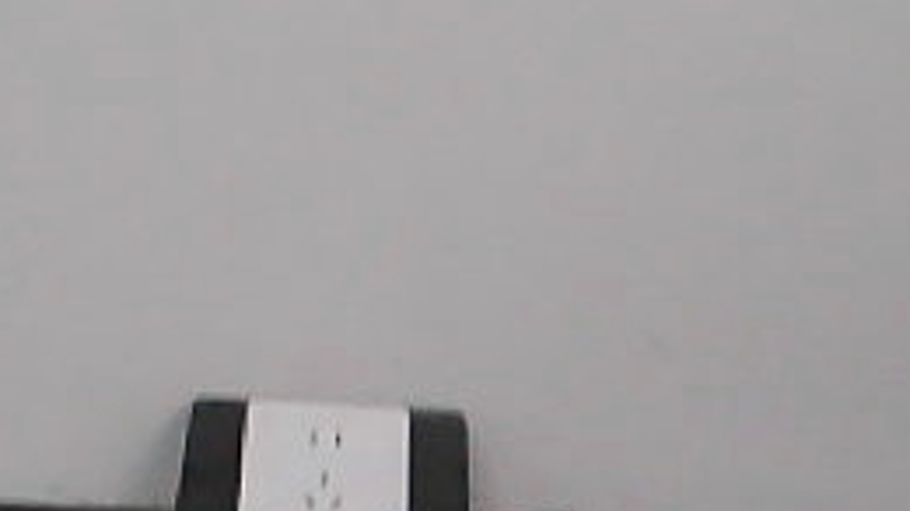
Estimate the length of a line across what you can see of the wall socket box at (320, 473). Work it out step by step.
Actual span: about 8.4 cm
Opposite edges: (244, 469), (408, 478)
Apparent span = sqrt((408 - 244)^2 + (478 - 469)^2) = 164 px
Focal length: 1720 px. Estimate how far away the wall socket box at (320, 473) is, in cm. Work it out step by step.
Depth = focal length * actual span / apparent span = 1720 * 8.4 / 164 = 88.1 cm
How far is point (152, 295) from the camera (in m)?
0.915
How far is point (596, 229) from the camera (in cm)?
90.2
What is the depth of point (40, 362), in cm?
92.5
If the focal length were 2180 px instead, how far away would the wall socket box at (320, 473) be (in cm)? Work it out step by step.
Depth = focal length * actual span / apparent span = 2180 * 8.4 / 164 = 111.7 cm
